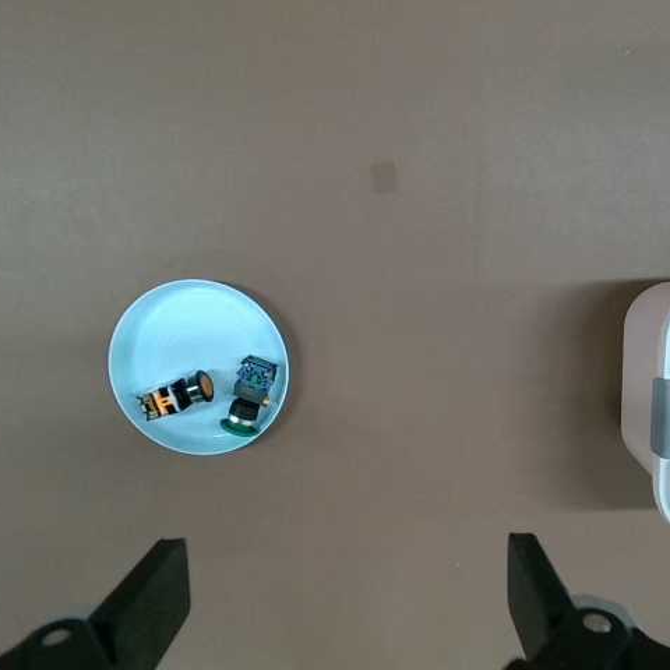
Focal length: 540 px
Hey, how wide's the light blue plate?
About 0.186 metres
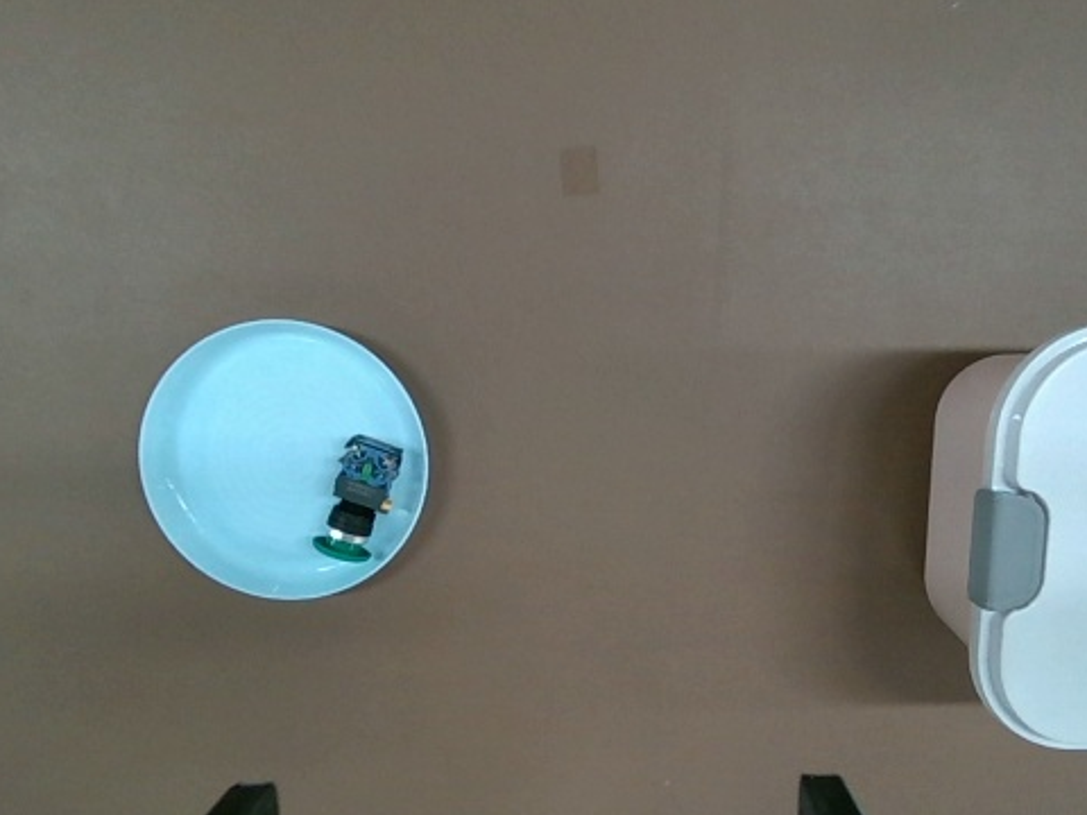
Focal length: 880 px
Hey, how wide's the blue plate?
About 0.188 metres
